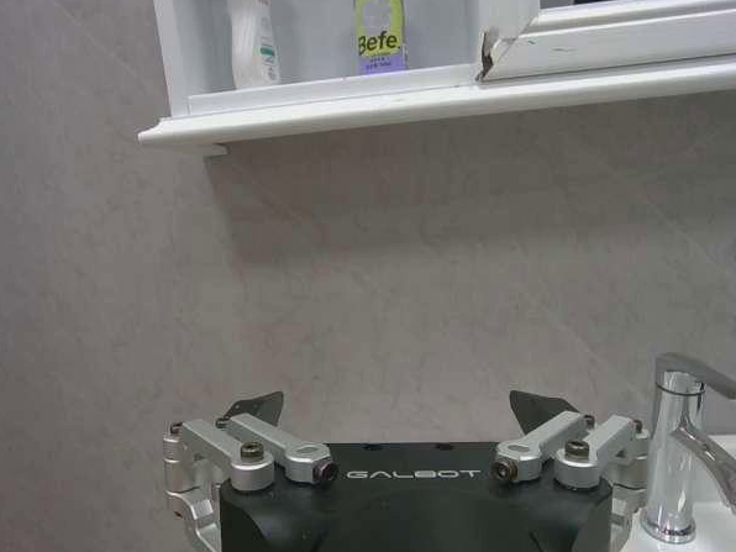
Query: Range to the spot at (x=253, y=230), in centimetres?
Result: It's about 53.9 centimetres away.
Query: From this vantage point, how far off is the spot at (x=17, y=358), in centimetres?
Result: 59.0 centimetres, roughly.
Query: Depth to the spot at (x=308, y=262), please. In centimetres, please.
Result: It's 54.0 centimetres away.
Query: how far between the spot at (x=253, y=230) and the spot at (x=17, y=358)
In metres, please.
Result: 0.343 metres
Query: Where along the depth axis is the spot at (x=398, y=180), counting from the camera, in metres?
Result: 0.517 metres or so.
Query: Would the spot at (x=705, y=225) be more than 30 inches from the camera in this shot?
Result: no
